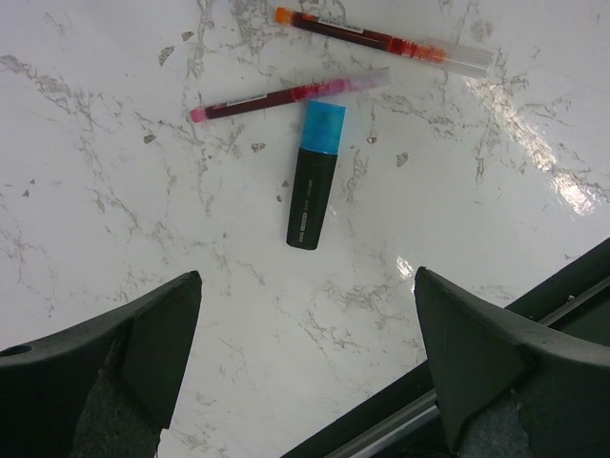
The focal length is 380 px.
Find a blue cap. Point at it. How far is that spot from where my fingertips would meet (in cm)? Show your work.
Where the fingertips would meet: at (306, 277), depth ≈ 14.9 cm
Blue cap: at (322, 126), depth ≈ 25.1 cm
Ahead = object depth − fingertip depth = 25.1 − 14.9 = 10.2 cm
Right of the fingertips ≈ 1.0 cm
Down from the fingertips ≈ -8.8 cm
Distance = √(ahead² + right² + down²) = √(10.2² + 1.0² + (-8.8)²) = 13.5 cm
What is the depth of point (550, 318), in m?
0.287
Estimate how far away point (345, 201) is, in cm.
27.8
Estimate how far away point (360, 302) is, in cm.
30.0
